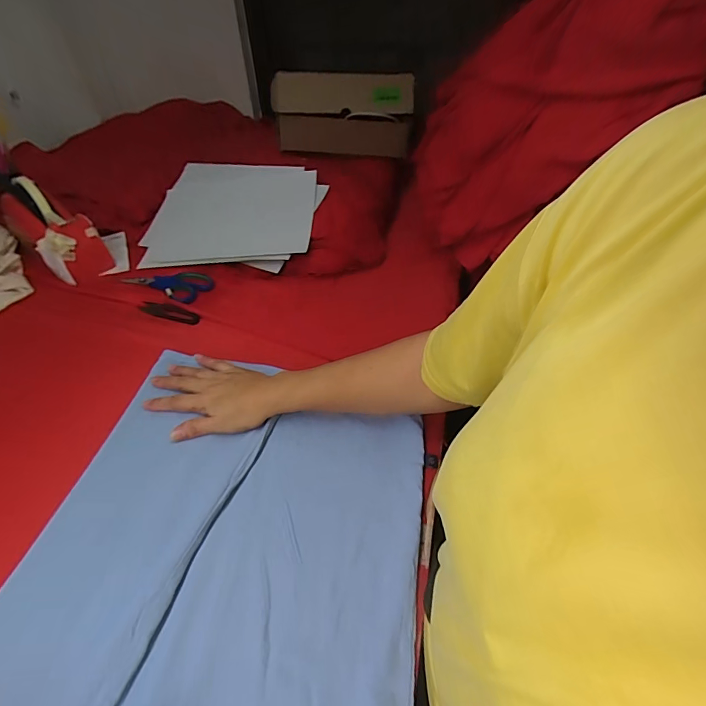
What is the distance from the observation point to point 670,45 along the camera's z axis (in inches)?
17.70

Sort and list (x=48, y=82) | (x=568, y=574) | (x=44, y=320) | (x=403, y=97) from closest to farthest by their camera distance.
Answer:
(x=568, y=574)
(x=44, y=320)
(x=403, y=97)
(x=48, y=82)

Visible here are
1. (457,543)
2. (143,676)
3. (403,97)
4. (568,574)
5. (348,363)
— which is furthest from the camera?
(403,97)

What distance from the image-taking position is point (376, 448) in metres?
0.47

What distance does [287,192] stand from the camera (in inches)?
30.60

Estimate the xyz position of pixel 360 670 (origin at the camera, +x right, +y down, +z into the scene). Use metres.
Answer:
(0.006, 0.256, 0.336)

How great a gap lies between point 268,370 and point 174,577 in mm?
258

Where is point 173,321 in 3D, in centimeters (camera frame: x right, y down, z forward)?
(-26.6, -4.7, 61.6)

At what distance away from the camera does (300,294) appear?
70.8cm

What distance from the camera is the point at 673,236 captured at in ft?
0.55

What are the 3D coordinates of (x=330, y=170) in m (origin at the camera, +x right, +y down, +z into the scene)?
(-0.043, -0.357, 0.814)

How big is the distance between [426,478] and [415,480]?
1.6cm

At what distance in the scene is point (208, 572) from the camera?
379mm

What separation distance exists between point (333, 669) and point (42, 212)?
2.463 feet

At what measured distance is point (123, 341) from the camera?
58.0cm

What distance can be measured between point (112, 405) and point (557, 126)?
2.186 feet

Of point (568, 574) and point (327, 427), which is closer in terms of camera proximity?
point (568, 574)

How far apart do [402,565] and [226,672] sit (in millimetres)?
167

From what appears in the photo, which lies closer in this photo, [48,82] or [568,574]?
[568,574]

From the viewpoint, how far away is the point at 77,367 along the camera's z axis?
558 mm

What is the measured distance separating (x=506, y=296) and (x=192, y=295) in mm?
516

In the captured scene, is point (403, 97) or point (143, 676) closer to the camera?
point (143, 676)

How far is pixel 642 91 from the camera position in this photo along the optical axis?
0.48 m
